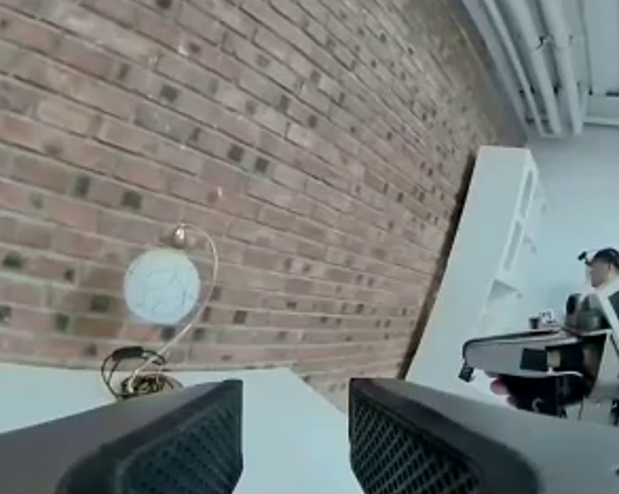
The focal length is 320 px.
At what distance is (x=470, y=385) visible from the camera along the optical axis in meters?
1.381

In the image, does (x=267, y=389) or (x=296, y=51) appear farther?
(x=267, y=389)

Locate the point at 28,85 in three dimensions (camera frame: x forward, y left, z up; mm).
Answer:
(408, 501, 281)

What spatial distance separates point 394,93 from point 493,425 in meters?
1.186

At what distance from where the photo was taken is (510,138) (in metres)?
2.059

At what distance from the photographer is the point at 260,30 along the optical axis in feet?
2.208

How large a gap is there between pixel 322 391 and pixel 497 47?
6.864ft

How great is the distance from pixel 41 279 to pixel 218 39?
0.639 m

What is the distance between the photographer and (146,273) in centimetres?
48.2

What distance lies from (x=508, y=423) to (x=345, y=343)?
47.99 inches

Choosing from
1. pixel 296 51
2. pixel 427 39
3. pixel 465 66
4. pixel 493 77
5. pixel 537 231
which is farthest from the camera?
pixel 537 231

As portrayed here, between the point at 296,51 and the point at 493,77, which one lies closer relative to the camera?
the point at 296,51

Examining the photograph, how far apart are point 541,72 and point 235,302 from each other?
6.825 ft

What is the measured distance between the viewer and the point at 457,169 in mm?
1540

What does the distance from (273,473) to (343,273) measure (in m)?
0.690

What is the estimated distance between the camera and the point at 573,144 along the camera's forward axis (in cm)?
204.8

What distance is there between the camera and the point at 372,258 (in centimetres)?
121.6

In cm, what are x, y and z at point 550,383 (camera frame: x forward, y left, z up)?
(25.9, -23.3, -13.5)

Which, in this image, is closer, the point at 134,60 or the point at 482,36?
the point at 134,60

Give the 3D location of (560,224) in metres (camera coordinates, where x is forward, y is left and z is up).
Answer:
(2.043, -1.880, 0.138)

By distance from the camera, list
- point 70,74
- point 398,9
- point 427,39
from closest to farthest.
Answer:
1. point 70,74
2. point 398,9
3. point 427,39

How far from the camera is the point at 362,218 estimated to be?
3.646 ft

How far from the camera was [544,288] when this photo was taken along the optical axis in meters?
2.049
